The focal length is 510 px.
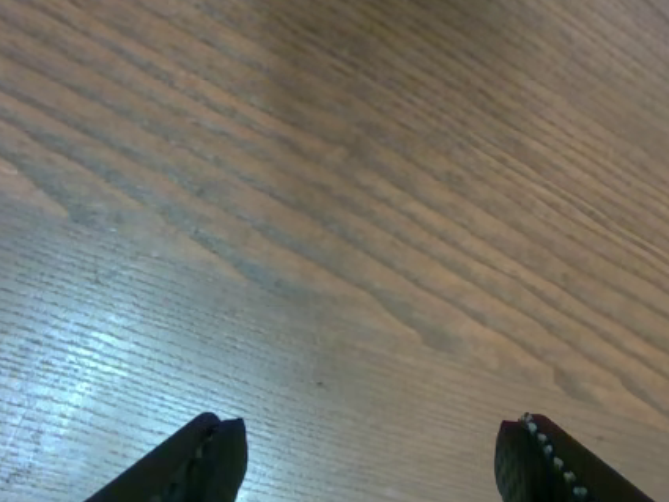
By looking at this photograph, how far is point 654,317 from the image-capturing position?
0.27m

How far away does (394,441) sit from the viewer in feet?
0.82

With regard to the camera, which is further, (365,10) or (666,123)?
(666,123)

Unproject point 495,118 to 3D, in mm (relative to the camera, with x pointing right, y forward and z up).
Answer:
(75, 235, 62)

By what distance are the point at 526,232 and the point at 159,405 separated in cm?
18.8

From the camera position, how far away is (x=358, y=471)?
249 millimetres

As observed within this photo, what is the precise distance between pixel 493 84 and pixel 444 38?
0.03 meters

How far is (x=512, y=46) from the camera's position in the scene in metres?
0.23

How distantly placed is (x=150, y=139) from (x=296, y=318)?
0.10 m

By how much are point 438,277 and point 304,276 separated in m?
0.06

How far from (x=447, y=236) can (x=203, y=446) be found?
0.580 feet

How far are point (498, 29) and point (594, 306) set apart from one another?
5.86 inches

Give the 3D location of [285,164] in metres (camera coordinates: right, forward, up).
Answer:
(-0.020, 0.220, 0.037)

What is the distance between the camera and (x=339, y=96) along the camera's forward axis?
22.0 centimetres

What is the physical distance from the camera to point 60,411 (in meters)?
0.22

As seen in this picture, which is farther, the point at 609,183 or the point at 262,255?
the point at 609,183

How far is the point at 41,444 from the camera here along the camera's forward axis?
21.8 cm

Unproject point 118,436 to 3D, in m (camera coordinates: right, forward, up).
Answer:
(-0.092, 0.224, -0.080)

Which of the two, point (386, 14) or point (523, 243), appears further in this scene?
point (523, 243)

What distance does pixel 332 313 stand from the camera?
0.768 feet

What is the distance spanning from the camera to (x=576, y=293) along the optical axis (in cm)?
25.8
